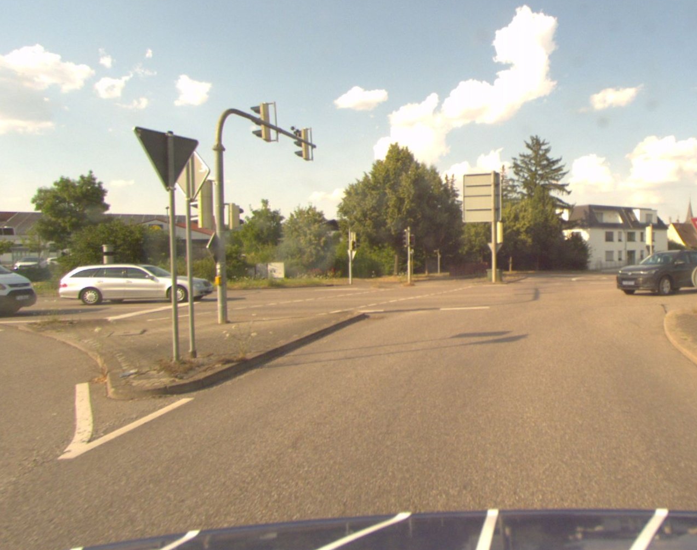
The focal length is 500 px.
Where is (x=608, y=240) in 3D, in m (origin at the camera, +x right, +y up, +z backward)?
(38.40, 5.08, -66.89)

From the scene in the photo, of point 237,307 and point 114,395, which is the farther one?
point 237,307

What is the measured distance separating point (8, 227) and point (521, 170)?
250 ft

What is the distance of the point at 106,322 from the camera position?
16.0 meters

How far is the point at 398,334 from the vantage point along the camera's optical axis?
34.9 ft

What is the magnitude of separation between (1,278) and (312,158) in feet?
31.6

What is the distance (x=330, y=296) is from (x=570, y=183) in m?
48.3

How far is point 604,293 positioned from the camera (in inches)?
732

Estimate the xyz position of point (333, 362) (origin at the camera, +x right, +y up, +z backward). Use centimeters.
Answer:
(-12, -139, -841)

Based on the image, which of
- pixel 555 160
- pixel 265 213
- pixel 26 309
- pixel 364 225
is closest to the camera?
pixel 26 309

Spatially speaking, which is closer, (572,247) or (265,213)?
(265,213)

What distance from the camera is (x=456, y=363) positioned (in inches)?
297

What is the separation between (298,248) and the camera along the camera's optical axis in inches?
1641

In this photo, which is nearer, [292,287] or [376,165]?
[292,287]

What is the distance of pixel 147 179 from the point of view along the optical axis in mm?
7068

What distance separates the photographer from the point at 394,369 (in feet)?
24.6

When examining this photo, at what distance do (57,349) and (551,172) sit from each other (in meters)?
58.7

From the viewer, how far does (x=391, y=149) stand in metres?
36.4

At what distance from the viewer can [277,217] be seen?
2095 inches

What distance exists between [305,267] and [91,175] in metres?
18.7

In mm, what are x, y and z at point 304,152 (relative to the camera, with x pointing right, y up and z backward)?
(-1363, 4543, -19517)

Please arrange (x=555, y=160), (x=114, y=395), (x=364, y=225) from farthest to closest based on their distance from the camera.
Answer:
(x=555, y=160) > (x=364, y=225) > (x=114, y=395)

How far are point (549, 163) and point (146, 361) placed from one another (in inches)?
2379
